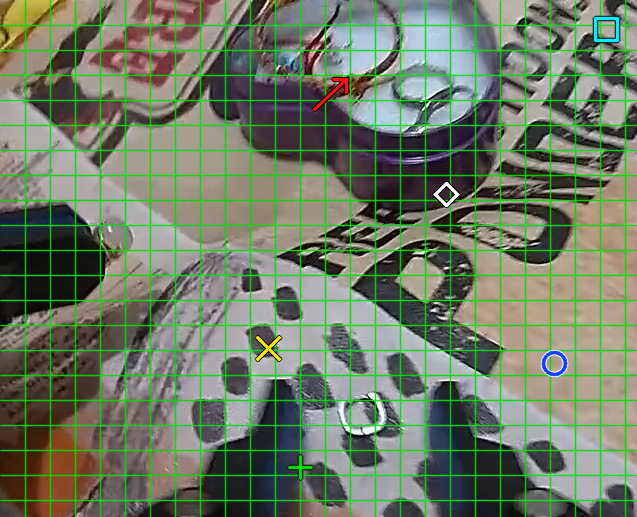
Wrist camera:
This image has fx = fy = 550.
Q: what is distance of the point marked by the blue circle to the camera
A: 12.6 cm
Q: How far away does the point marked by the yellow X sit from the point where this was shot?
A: 13.4 cm
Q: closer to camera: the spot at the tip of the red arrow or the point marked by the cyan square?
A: the spot at the tip of the red arrow
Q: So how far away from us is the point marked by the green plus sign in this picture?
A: 11.5 cm
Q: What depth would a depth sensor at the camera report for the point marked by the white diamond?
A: 17.7 cm
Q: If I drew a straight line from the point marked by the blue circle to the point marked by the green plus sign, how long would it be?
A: 6.6 cm
